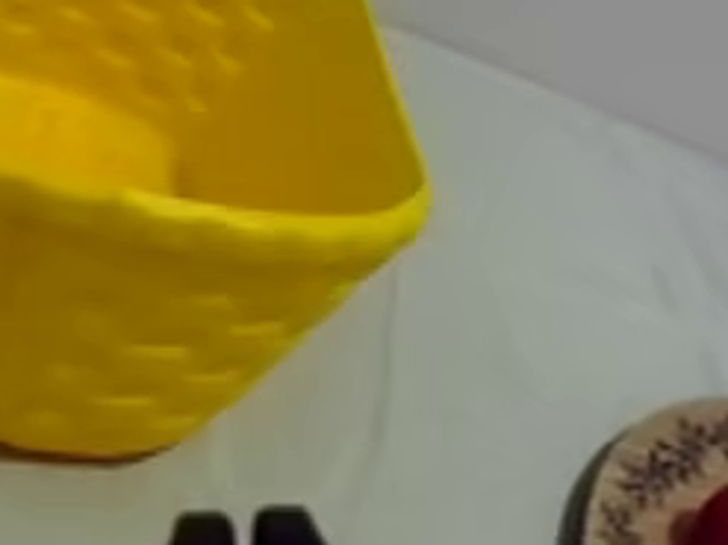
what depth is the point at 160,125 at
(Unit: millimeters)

It's 498 mm away.

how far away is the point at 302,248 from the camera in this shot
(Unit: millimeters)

302 mm.

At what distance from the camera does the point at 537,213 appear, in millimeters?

Close to 633 mm.

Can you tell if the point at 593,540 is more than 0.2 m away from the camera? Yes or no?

yes

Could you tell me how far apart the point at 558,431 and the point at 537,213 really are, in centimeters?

About 17.6 cm, straight-line.

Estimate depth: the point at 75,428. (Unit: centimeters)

The depth is 34.0 cm.

